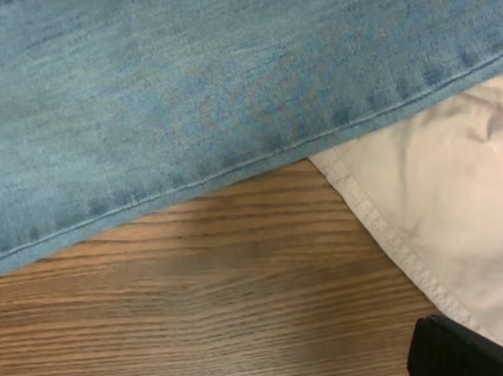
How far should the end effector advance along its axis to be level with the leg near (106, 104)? Estimated 0.188 m.
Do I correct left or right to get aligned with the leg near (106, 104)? Left, that's it.
